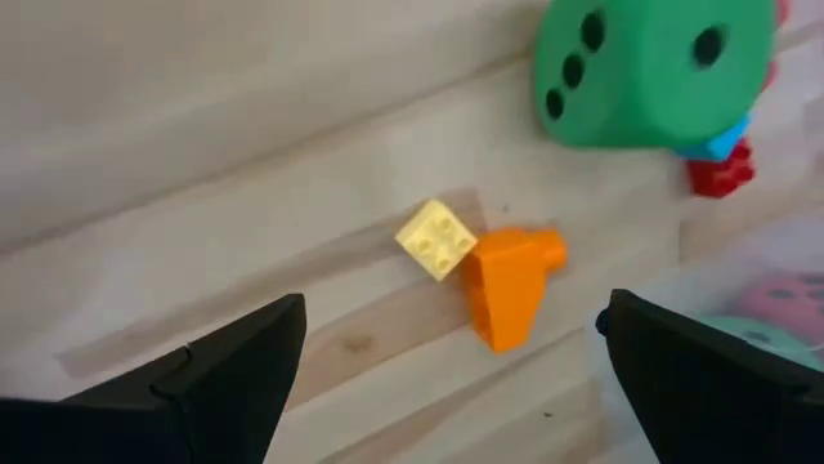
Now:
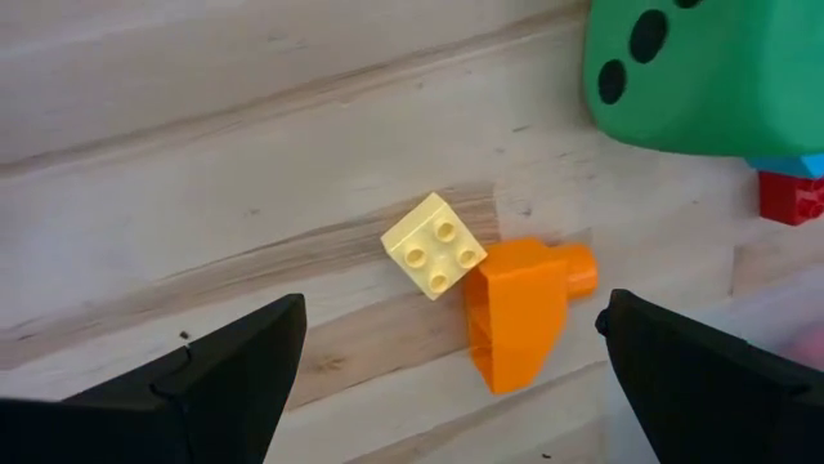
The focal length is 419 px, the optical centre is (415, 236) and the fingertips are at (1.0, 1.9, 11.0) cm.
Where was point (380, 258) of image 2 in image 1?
[395, 254]
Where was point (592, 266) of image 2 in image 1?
[562, 245]
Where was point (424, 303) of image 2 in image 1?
[433, 288]
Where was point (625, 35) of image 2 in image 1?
[558, 71]
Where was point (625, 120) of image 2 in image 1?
[566, 131]
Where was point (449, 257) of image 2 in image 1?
[450, 244]
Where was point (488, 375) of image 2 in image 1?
[490, 341]
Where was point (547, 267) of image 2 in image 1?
[526, 246]
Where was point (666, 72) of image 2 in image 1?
[589, 94]
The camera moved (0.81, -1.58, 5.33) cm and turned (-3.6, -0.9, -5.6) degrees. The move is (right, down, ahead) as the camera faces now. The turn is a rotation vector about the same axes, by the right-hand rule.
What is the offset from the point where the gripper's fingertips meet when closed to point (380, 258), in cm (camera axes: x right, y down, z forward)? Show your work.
Same point in image 1: (395, 254)
Lens distortion: small
Without the rotation = (395, 254) rotated by (3.6, 0.9, 5.6) degrees = (401, 226)
Disparity in y = 226 - 258 = -32 px
Pixels from centre = 226 - 236 = -10 px
Depth = (focal length · move down - pixels from centre · move ahead) / disparity = (419 · (-1.58) - (-10) · 5.33) / (-32) = (-662.02 - (-53.3)) / (-32) = -608.72 / (-32) = 19.0 cm
Right of the camera = (x - centre x) · depth / focal length = (380 - 415) · 19.0 / 419 = -1.6 cm
Down from the camera = (y - centre y) · depth / focal length = (258 - 236) · 19.0 / 419 = 1.0 cm
Offset = (right, down, depth) - fingertips = (-1.6, 1.0, 19.0) - (1.0, 1.9, 11.0) = (-2.6, -0.9, 8.0) cm
Would closing now pinch that exact spot? no
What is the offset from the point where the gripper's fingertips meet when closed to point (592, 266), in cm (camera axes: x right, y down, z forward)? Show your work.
Same point in image 1: (562, 245)
Lens distortion: small
Without the rotation = (562, 245) rotated by (3.6, 0.9, 5.6) degrees = (569, 233)
Disparity in y = 233 - 266 = -33 px
Pixels from centre = 233 - 236 = -3 px
Depth = (focal length · move down - pixels from centre · move ahead) / disparity = (419 · (-1.58) - (-3) · 5.33) / (-33) = (-662.02 - (-15.99)) / (-33) = -646.03 / (-33) = 19.6 cm
Right of the camera = (x - centre x) · depth / focal length = (592 - 415) · 19.6 / 419 = 8.3 cm
Down from the camera = (y - centre y) · depth / focal length = (266 - 236) · 19.6 / 419 = 1.4 cm
Offset = (right, down, depth) - fingertips = (8.3, 1.4, 19.6) - (1.0, 1.9, 11.0) = (7.3, -0.5, 8.6) cm
Would closing now pinch that exact spot? no
